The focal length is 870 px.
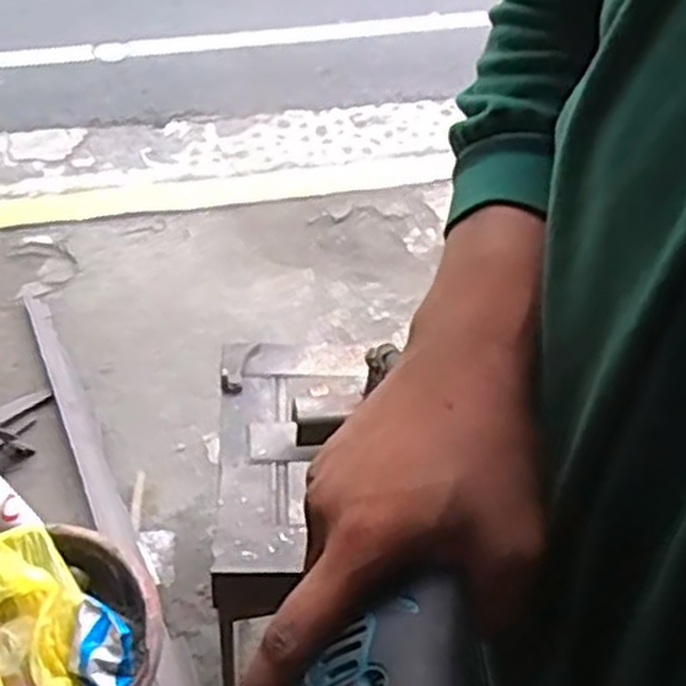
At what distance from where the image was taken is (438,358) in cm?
34.5

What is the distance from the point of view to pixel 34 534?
1.273 metres

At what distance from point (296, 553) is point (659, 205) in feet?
2.976

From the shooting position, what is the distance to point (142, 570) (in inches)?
48.76

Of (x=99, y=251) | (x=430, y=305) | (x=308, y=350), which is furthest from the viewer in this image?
(x=99, y=251)

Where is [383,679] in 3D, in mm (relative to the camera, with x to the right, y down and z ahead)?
(14, 118, 299)

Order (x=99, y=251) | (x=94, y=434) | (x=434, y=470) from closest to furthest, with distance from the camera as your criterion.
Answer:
(x=434, y=470), (x=94, y=434), (x=99, y=251)

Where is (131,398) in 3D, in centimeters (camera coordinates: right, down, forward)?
(-48.0, 12.5, 195.2)

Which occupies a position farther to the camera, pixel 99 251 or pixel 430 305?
pixel 99 251

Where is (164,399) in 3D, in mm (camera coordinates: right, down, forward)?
(-407, 129, 1965)

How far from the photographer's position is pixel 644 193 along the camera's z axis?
249mm

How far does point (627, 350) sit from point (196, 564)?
4.904 feet

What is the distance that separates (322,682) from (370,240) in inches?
88.71

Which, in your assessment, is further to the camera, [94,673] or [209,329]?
[209,329]

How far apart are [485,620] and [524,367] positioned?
0.097m

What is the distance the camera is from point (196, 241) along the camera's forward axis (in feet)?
8.069

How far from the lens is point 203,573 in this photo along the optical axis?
1.622 meters

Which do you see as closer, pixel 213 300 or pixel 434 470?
pixel 434 470

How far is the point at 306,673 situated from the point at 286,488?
34.06 inches

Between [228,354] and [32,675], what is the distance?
545mm

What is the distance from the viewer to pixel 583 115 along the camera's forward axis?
0.279 metres

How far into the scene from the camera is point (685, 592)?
10.33 inches

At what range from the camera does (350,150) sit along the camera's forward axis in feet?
9.542
